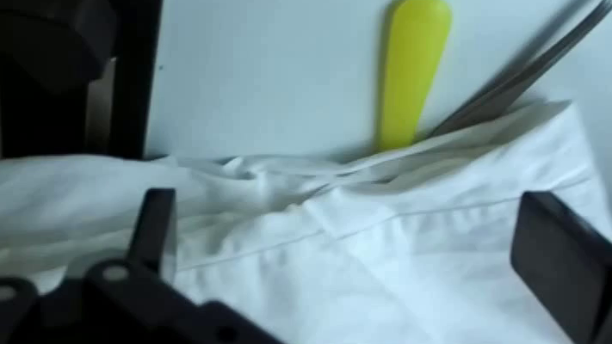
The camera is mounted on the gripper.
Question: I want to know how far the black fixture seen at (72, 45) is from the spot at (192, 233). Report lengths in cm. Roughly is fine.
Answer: approximately 8 centimetres

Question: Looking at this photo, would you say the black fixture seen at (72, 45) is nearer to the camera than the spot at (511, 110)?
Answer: yes

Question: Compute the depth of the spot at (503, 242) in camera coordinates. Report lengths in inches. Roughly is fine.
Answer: approximately 12 inches

